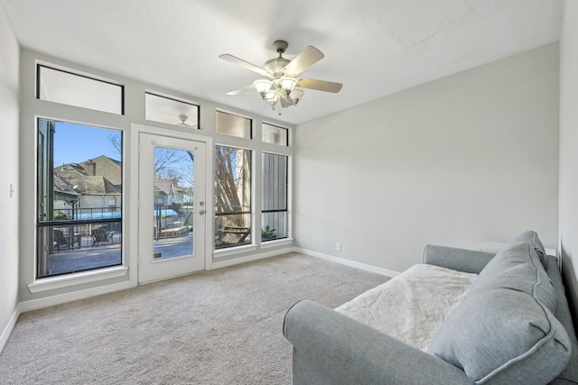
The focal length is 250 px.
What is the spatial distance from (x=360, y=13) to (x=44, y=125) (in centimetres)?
340

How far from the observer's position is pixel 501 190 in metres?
2.77

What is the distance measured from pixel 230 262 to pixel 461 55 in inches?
162

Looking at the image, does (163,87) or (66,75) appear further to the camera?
(163,87)

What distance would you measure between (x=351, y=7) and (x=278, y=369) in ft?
9.06

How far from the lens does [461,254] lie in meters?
2.19

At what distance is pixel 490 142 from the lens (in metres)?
2.84

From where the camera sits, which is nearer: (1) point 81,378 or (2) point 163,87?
(1) point 81,378

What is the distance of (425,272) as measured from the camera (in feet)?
6.77

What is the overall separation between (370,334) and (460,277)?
1439mm

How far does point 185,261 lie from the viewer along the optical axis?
3.73m

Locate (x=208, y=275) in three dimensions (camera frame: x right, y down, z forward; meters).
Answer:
(-1.18, 1.22, 3.71)

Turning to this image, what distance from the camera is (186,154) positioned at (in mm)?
3766

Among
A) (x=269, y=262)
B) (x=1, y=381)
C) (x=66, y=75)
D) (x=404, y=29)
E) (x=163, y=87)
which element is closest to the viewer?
(x=1, y=381)

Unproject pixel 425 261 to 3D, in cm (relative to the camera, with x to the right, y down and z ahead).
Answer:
(128, 65, 237)

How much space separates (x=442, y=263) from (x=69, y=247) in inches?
156

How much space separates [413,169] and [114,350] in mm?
3739

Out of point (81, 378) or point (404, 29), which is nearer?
point (81, 378)

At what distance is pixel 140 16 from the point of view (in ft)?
6.89

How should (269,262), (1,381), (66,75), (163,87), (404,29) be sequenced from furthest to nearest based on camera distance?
(269,262), (163,87), (66,75), (404,29), (1,381)

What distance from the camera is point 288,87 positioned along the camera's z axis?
2.32 meters

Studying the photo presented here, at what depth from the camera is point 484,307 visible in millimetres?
781

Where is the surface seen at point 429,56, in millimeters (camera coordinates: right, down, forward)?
(1484, -1441, 2676)
